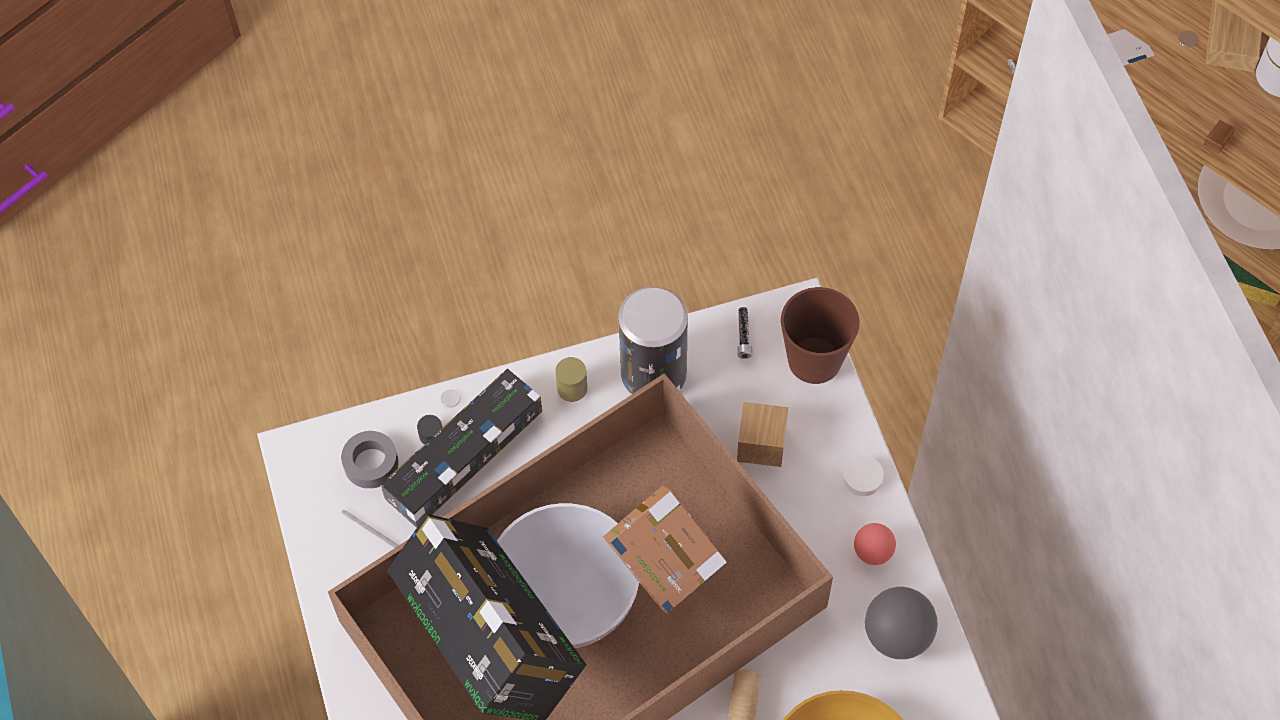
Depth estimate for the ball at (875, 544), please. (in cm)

191

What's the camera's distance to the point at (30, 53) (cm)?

276

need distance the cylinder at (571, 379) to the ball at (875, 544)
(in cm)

34

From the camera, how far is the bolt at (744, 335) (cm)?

204

